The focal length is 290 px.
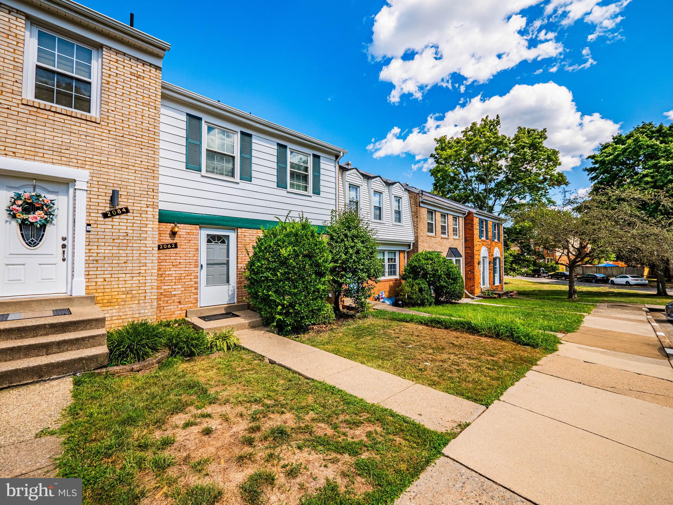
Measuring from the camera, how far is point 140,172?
6.54 meters

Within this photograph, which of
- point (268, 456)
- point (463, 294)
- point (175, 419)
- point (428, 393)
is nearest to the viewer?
point (268, 456)

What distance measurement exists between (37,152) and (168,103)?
3.09 m

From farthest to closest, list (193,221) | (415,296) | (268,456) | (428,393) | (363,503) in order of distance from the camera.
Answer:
(415,296) > (193,221) > (428,393) > (268,456) > (363,503)

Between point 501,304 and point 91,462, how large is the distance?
17.0 meters

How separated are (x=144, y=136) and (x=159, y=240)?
7.86ft

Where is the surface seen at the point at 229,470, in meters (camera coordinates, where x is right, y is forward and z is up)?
(-0.93, 2.56, -1.90)

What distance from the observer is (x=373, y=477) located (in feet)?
8.15

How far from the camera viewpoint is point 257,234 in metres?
9.10

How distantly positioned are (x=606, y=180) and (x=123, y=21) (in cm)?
3393

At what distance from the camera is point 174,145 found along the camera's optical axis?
754cm

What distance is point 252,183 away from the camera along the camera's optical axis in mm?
9047

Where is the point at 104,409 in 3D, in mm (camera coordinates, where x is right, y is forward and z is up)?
(-2705, 3424, -1830)

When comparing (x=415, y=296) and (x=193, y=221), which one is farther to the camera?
(x=415, y=296)

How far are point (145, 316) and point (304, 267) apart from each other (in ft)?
12.0

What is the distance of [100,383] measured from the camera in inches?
161

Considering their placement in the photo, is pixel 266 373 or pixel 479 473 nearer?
pixel 479 473

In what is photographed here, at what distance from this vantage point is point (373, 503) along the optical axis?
2227 millimetres

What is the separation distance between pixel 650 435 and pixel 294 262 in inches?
241

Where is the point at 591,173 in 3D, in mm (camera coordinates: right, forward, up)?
(23458, 26969, 7305)

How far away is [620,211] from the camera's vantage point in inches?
696

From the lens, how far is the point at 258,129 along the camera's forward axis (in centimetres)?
918

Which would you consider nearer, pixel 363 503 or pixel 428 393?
pixel 363 503
